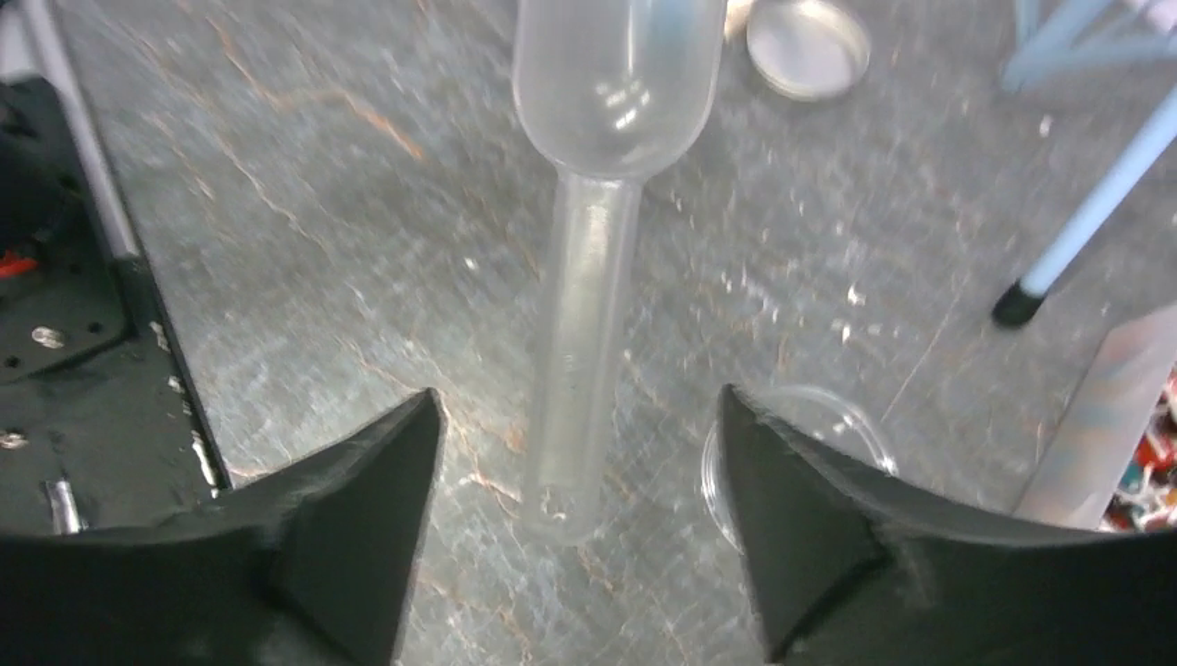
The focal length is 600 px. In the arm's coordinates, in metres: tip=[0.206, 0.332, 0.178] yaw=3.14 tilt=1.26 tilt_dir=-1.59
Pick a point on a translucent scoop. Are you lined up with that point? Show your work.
Translucent scoop: pixel (611, 125)
Spot straight below the gripper: (566, 487)
Error right in the picture ≈ 0.010 m
Error up in the picture ≈ 0.087 m
Picture right, in the arm's axes = (cos(yaw), sin(yaw)) = (cos(3.14), sin(3.14)) = (-1.000, 0.002)
Picture up, in the arm's axes = (-sin(yaw), cos(yaw)) = (-0.002, -1.000)
Move = error right × picture right + error up × picture up = 0.010 × (-1.000, 0.002) + 0.087 × (-0.002, -1.000) = (-0.010, -0.087) m
New position = tip + move = (0.206, 0.332) + (-0.010, -0.087) = (0.196, 0.245) m
Length of the move = √((-0.010)² + (-0.087)²) = 0.088 m
Lined up (within 0.02 m)? 0.088 ≥ 0.02, so no
